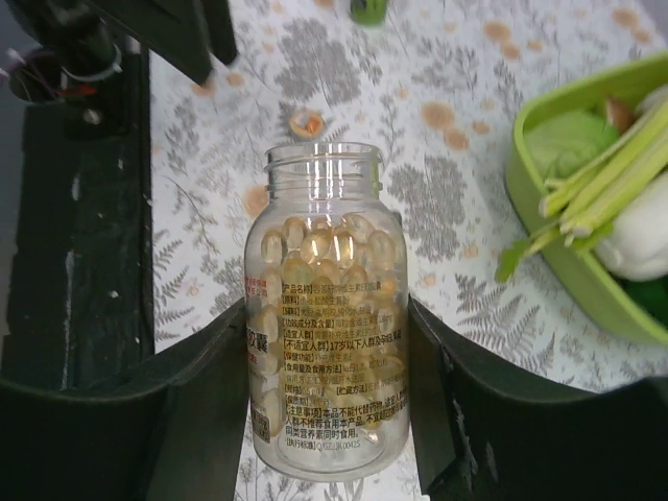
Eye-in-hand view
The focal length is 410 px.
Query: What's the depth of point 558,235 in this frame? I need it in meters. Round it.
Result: Close to 0.35 meters.
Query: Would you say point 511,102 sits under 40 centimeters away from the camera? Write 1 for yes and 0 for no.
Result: 0
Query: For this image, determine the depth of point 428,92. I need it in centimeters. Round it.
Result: 51 centimeters, roughly.
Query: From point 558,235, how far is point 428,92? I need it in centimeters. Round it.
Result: 26 centimeters or so.
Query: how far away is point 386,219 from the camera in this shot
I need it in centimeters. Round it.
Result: Close to 12 centimeters.
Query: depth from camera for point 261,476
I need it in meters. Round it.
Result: Approximately 0.34 meters.
